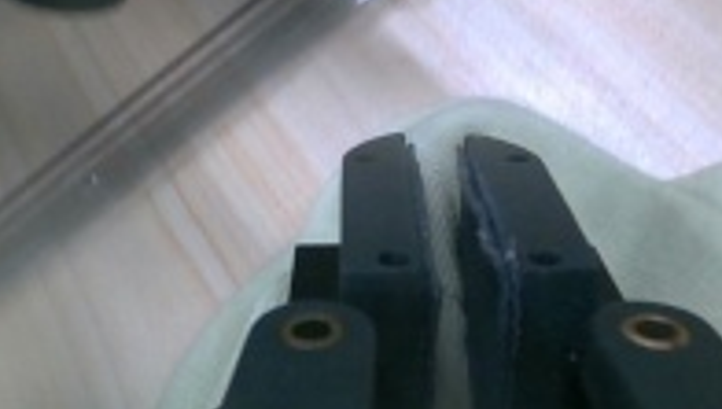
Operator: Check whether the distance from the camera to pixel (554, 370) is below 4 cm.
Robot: no
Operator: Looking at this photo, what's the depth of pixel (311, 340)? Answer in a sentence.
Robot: From the viewpoint of this photo, pixel (311, 340) is 6.6 cm away.
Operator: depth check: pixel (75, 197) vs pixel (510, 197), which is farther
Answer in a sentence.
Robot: Looking at pixel (75, 197) and pixel (510, 197), the one further back is pixel (75, 197).
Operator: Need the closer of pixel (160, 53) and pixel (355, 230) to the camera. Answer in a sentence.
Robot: Between pixel (160, 53) and pixel (355, 230), the lens is nearest to pixel (355, 230).
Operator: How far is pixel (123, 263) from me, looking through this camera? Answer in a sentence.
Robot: The distance from the camera to pixel (123, 263) is 14.1 cm.
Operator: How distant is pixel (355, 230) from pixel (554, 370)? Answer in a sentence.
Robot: The straight-line distance between pixel (554, 370) and pixel (355, 230) is 2.3 cm.
